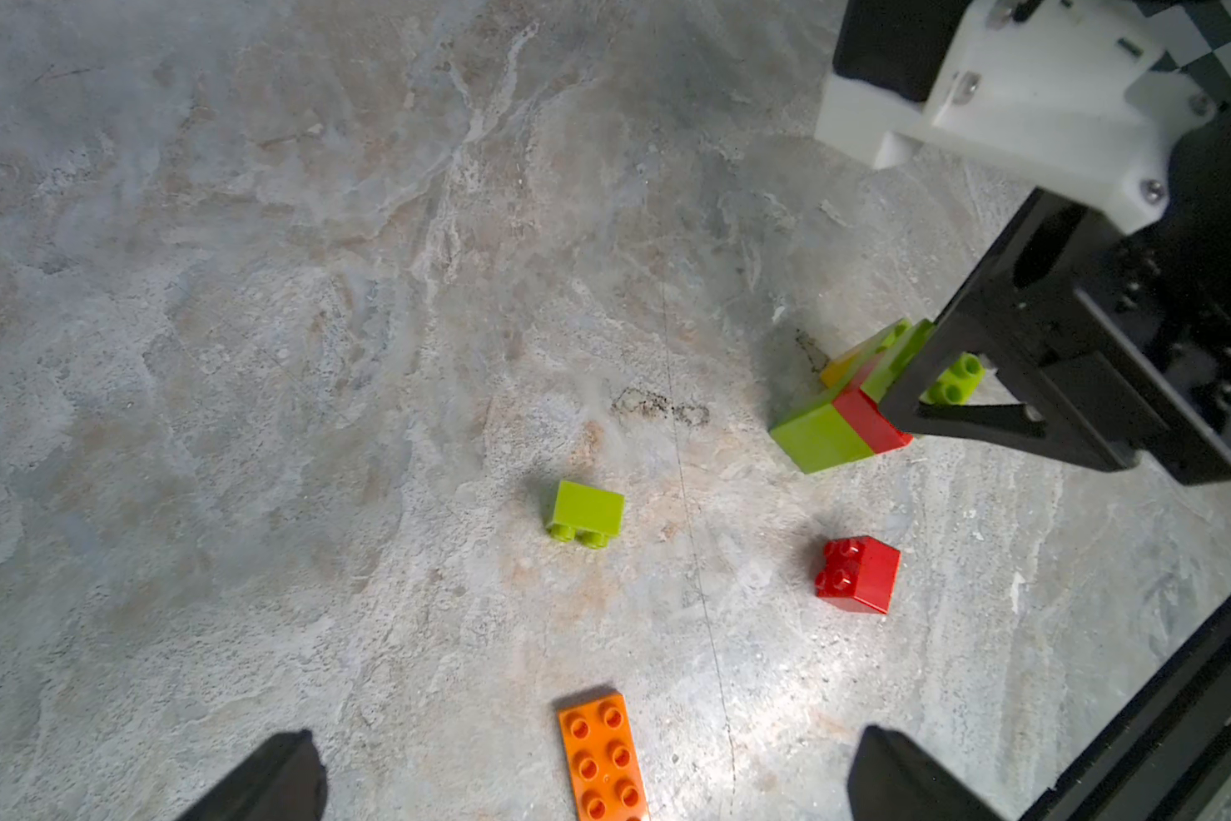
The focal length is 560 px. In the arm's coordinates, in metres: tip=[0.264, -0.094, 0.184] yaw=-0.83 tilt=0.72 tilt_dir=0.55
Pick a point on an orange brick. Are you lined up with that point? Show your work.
Orange brick: at (595, 730)
Spot straight below the gripper: (523, 646)
Offset right in the image ≈ 0.033 m
Offset up in the image ≈ -0.035 m
Image right, in the arm's axes = (cos(yaw), sin(yaw)) = (cos(-0.83), sin(-0.83)) = (0.675, -0.738)
Image up, in the arm's axes = (-sin(yaw), cos(yaw)) = (0.738, 0.675)
Move = offset right * image right + offset up * image up = 0.033 * (0.675, -0.738) + (-0.035) * (0.738, 0.675) = (-0.004, -0.048) m
New position = tip + move = (0.264, -0.094) + (-0.004, -0.048) = (0.260, -0.142) m
Length of the move = sqrt((-0.004)^2 + (-0.048)^2) = 0.048 m
Lined up (within 0.02 m)? 0.048 >= 0.02, so no
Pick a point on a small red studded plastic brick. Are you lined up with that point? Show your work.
Small red studded plastic brick: at (856, 581)
Spot straight below the gripper: (523, 646)
Offset right in the image ≈ 0.162 m
Offset up in the image ≈ 0.027 m
Image right, in the arm's axes = (cos(yaw), sin(yaw)) = (cos(-0.83), sin(-0.83)) = (0.675, -0.738)
Image up, in the arm's axes = (-sin(yaw), cos(yaw)) = (0.738, 0.675)
Move = offset right * image right + offset up * image up = 0.162 * (0.675, -0.738) + 0.027 * (0.738, 0.675) = (0.129, -0.101) m
New position = tip + move = (0.264, -0.094) + (0.129, -0.101) = (0.393, -0.195) m
Length of the move = sqrt(0.129^2 + (-0.101)^2) = 0.164 m
Lined up (within 0.02 m)? 0.164 >= 0.02, so no
